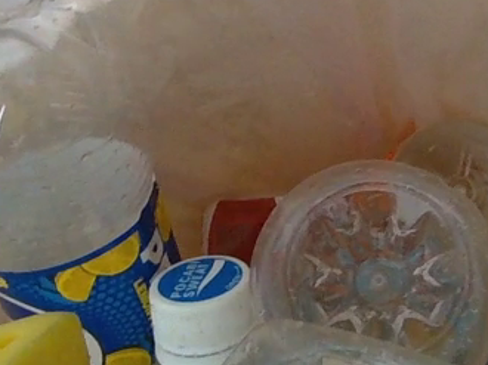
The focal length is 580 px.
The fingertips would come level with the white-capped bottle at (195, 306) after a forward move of 51 mm.
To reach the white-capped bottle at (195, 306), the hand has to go left.
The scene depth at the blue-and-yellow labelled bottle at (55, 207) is 155 mm.
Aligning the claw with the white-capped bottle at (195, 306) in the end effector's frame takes 34 mm to the left and 42 mm down.
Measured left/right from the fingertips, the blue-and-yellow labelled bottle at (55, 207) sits 71 mm to the left.
